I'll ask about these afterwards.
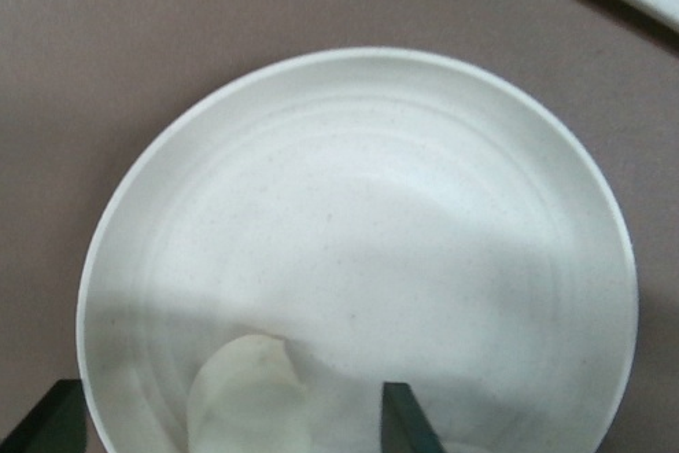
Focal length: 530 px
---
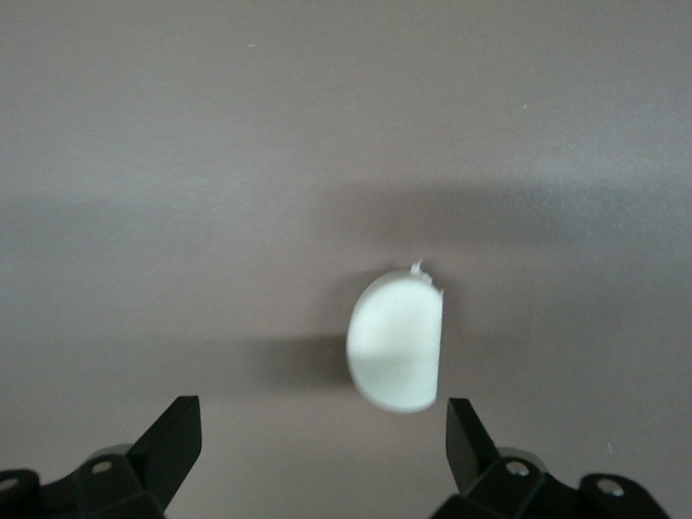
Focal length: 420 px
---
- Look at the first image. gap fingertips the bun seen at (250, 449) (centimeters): 2.1
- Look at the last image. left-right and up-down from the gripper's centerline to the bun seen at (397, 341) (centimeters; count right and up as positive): (+3.3, +2.3)
